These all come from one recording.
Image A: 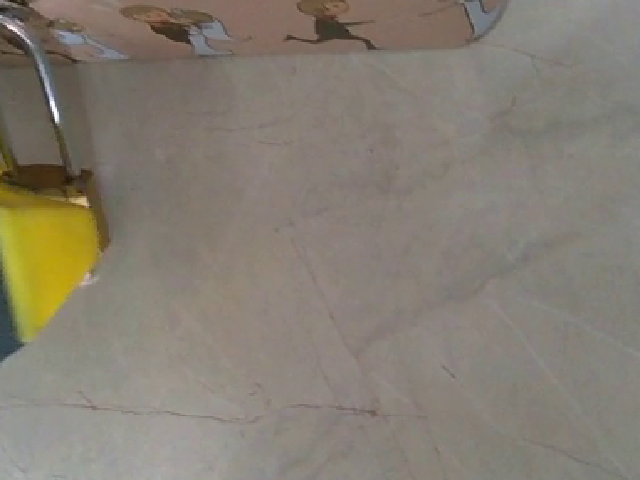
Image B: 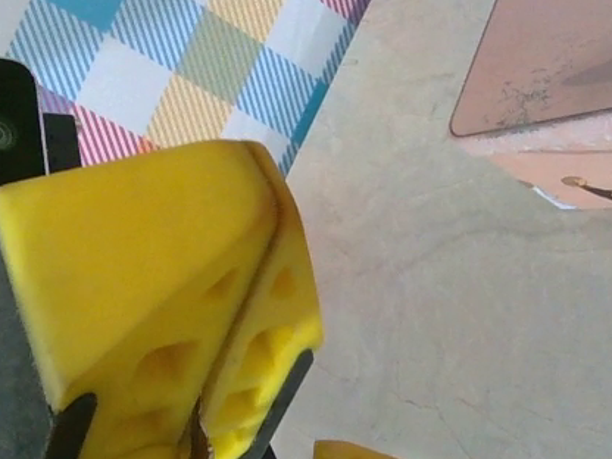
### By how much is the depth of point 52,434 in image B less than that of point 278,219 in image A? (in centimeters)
12.7 centimeters

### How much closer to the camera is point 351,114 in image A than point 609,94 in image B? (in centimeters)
5.4 centimeters

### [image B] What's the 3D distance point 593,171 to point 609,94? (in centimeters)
5.2 centimeters

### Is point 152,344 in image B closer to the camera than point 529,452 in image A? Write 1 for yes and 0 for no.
1

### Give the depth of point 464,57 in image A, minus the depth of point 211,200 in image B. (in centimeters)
10.6 centimeters

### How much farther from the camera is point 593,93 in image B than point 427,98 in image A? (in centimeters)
6.8 centimeters

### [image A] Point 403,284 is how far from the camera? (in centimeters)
17.9 centimeters

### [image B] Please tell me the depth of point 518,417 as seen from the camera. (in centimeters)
31.0 centimeters

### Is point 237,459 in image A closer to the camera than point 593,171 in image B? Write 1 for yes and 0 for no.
1

